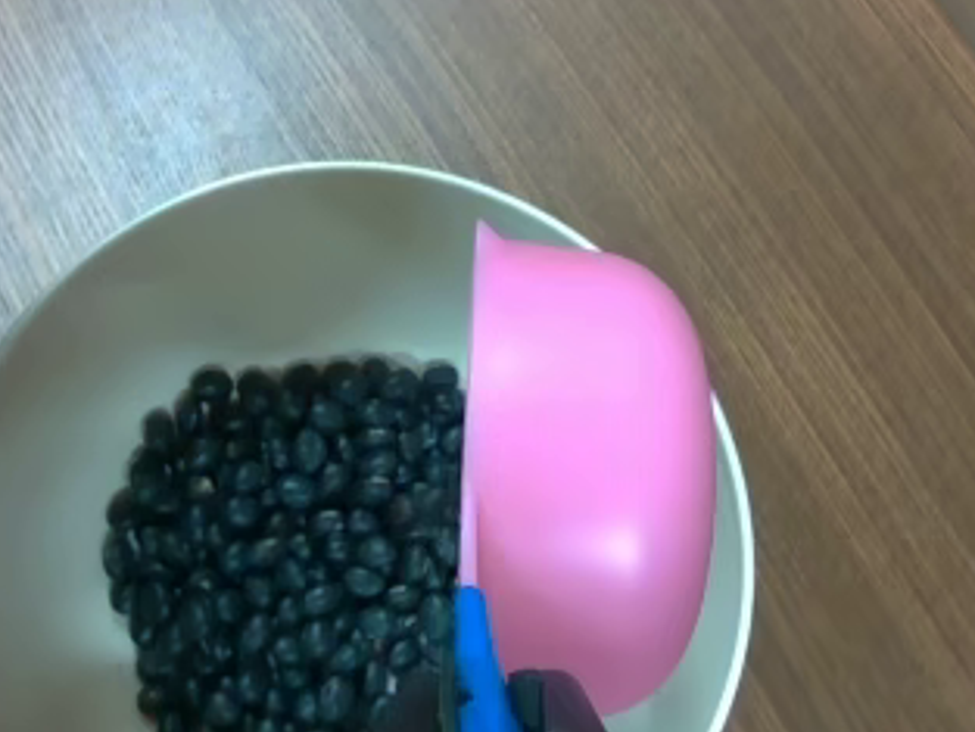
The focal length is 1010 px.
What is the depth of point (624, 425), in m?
0.130
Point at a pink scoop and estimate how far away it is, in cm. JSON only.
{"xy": [590, 394], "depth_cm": 13.1}
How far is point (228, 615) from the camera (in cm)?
24.1
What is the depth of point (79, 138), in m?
0.334
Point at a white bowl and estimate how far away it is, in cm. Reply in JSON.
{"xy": [300, 263], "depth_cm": 25.6}
